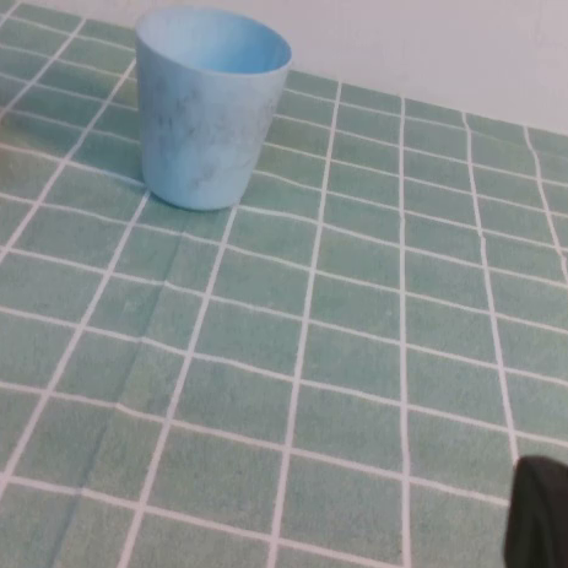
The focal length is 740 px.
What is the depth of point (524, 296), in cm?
39.2
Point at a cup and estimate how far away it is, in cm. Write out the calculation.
Location: (207, 141)
Endpoints: (140, 107), (275, 107)
Span in pixels = 275 - 140 = 135 px
True span ≈ 6.4 cm
Depth = focal length · true span / span in pixels = 740 · 6.4 / 135 = 35.1 cm
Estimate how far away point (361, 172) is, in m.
0.455
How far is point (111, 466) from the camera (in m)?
0.265
